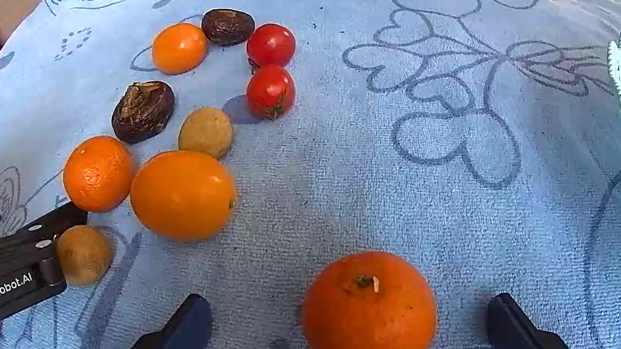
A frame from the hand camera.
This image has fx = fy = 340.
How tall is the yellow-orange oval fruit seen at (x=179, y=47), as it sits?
2.6 centimetres.
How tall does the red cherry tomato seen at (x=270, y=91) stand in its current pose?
2.0 centimetres.
